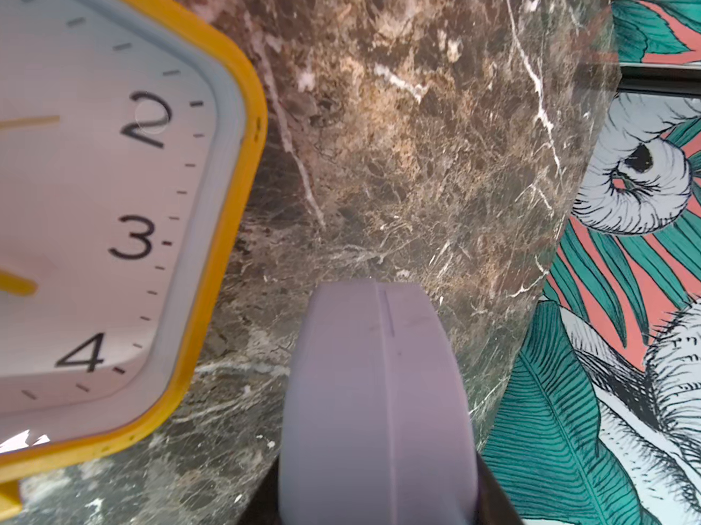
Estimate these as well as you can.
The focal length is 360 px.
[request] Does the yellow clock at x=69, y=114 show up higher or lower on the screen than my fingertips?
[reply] higher
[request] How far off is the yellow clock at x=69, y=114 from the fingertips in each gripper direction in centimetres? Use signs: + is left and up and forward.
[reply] [6.3, 7.9, 1.6]
